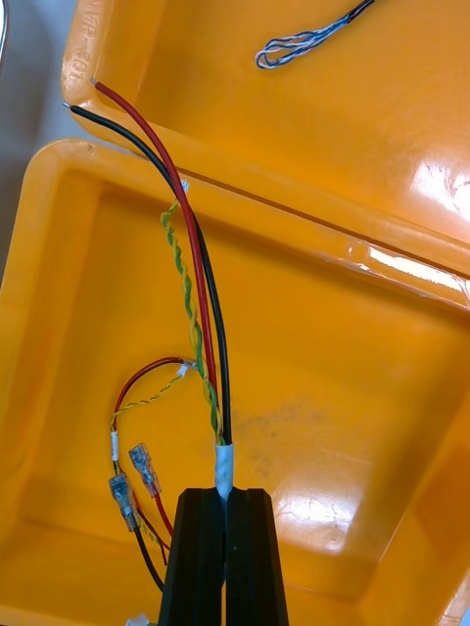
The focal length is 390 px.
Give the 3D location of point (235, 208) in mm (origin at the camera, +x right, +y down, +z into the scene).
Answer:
(4, -52, 193)

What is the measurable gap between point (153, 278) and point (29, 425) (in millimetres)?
139

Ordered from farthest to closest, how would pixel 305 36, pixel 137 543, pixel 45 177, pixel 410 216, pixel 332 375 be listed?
pixel 137 543 → pixel 332 375 → pixel 410 216 → pixel 305 36 → pixel 45 177

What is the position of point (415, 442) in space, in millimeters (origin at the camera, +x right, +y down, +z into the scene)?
(149, 103, 303)

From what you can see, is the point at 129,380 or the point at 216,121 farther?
the point at 129,380

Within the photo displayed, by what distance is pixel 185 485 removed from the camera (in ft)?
1.00

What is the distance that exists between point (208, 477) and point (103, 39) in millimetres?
288

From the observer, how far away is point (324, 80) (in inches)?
9.38

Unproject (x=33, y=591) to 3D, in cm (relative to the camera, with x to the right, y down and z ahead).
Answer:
(-13.3, 19.3, 26.4)

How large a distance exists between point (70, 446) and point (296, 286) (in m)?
0.21

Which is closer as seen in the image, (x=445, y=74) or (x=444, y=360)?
(x=445, y=74)

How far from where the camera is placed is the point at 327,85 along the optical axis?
0.785ft

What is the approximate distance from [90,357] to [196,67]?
20.3 cm

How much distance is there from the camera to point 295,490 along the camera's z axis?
0.31 meters

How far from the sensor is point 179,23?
228 millimetres

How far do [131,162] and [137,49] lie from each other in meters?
0.08

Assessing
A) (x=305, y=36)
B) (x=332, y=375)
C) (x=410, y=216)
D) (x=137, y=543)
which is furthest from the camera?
(x=137, y=543)

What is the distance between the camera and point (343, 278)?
0.27 m

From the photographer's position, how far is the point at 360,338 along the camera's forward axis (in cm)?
28.0

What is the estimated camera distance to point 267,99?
0.788 feet

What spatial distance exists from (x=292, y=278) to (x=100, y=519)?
0.24 metres

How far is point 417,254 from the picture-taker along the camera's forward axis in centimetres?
20.2

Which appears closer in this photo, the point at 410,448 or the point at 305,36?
the point at 305,36
